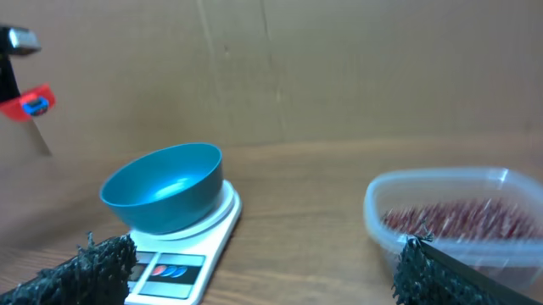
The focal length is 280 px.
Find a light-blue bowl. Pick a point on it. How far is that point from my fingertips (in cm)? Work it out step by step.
Where the fingertips would meet: pixel (268, 252), depth ≈ 9.5 cm
Light-blue bowl: pixel (170, 199), depth ≈ 31.6 cm
Ahead = object depth - fingertip depth = 31.6 - 9.5 = 22.1 cm
Right of the fingertips ≈ -11.3 cm
Down from the fingertips ≈ 2.1 cm
Total distance = √(ahead² + right² + down²) = √(22.1² + (-11.3)² + 2.1²) = 24.9 cm
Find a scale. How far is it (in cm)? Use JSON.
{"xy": [178, 255], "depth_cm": 34.0}
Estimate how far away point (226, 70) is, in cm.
62.1
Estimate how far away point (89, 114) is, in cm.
78.9
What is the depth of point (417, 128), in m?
0.560
